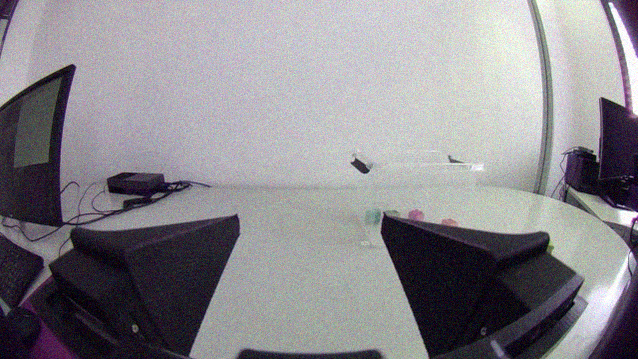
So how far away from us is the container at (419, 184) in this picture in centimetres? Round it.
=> 39 centimetres
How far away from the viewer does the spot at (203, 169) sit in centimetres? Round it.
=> 80 centimetres
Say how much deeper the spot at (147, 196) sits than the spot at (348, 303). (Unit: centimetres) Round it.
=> 36 centimetres
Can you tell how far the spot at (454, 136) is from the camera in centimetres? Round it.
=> 81 centimetres
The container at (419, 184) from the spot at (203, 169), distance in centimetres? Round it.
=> 73 centimetres
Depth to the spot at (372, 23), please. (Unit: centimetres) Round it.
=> 71 centimetres
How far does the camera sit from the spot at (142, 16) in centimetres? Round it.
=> 64 centimetres
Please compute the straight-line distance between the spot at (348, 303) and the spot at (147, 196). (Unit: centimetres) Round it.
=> 73 centimetres
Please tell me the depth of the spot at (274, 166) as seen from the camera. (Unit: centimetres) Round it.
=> 81 centimetres
